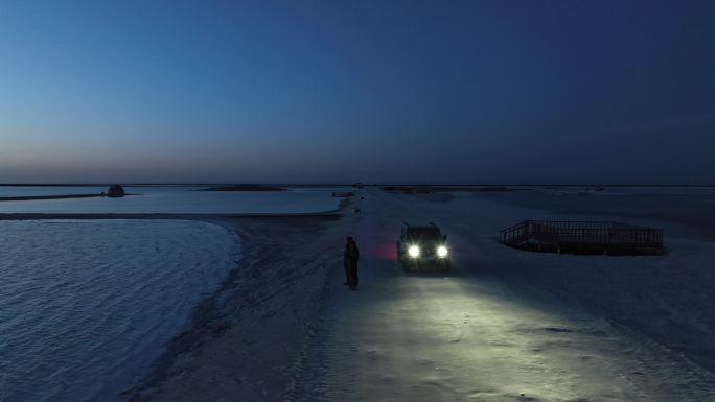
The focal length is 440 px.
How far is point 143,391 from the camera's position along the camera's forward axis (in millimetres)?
10062

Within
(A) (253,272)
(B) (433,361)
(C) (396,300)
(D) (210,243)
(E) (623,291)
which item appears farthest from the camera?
(D) (210,243)

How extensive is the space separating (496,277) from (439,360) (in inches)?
449

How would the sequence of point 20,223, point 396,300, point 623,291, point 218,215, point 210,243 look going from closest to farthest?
point 396,300 → point 623,291 → point 210,243 → point 20,223 → point 218,215

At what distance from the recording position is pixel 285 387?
335 inches

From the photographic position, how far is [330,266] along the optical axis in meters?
22.8

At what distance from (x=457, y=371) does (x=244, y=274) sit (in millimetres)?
17317

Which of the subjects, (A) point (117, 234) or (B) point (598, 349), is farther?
(A) point (117, 234)

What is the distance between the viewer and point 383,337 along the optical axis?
11.0m

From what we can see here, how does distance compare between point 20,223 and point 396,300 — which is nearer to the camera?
point 396,300

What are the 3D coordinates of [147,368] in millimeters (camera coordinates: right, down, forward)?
(-5446, 4346, 11453)

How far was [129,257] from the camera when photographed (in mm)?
29875

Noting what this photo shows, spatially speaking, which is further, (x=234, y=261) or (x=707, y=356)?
(x=234, y=261)

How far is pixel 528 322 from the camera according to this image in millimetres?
12430

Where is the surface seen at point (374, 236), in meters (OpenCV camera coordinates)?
(1.40, 2.87, 35.66)

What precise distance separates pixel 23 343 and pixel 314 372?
10410 mm

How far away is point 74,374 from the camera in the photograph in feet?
36.9

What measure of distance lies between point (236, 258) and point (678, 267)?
84.6 feet

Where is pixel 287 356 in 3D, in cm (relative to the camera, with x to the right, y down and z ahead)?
(-163, 365, 1032)

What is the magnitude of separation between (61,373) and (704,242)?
39406mm

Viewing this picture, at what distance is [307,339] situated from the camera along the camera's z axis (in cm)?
1122

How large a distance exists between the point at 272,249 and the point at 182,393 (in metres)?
24.1

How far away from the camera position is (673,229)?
4694 cm
